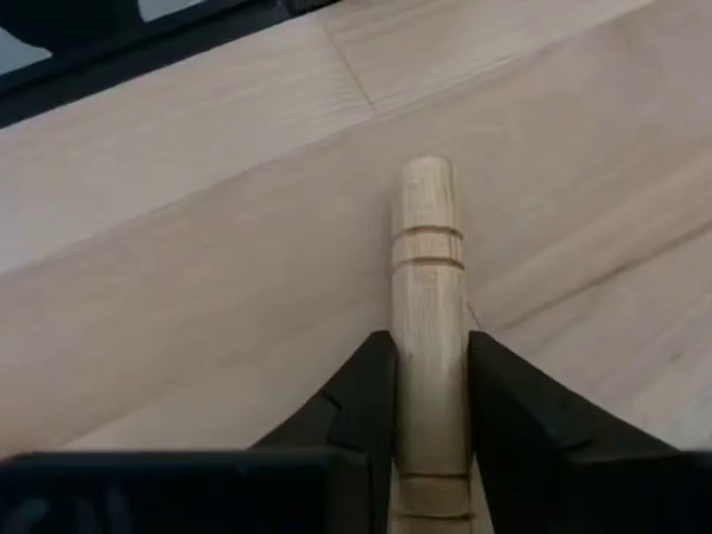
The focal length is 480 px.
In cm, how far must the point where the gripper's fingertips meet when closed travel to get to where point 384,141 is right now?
4.9

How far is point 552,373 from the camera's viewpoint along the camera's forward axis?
0.095m

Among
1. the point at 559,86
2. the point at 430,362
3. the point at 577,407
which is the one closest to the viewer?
the point at 577,407

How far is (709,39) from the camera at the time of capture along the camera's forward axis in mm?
113

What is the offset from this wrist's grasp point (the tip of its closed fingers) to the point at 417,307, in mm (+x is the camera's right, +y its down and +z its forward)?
(-4, -11, -15)

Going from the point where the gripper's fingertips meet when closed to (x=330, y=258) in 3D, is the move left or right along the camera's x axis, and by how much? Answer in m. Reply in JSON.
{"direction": "left", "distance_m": 0.021}

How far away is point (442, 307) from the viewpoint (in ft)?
0.306

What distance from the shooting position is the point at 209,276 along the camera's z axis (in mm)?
101

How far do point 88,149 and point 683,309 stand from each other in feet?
0.446

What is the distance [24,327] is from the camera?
9.9 centimetres

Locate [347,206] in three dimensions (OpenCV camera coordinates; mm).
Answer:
(-2, -13, 106)

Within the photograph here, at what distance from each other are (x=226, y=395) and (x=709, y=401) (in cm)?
9.6

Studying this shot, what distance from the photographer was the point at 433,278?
0.095m

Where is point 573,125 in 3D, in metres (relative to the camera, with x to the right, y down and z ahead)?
(0.050, -0.033, 0.108)

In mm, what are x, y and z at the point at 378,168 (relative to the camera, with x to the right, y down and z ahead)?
(5, -22, 107)

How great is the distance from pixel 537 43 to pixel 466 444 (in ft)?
0.310

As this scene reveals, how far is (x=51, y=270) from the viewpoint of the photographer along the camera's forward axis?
103 mm

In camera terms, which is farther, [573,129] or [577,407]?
[573,129]

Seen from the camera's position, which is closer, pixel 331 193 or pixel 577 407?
pixel 577 407

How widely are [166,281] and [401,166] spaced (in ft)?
0.182

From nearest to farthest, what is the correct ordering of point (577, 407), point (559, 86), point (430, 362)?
1. point (577, 407)
2. point (430, 362)
3. point (559, 86)

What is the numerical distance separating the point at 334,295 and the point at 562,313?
4.8 centimetres

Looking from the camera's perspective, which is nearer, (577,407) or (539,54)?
(577,407)

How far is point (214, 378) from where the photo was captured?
96mm

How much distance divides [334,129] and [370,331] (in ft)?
0.154

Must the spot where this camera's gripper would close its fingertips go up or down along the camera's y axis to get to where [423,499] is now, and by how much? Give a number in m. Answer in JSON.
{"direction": "down", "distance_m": 0.022}

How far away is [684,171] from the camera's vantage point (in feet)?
0.341
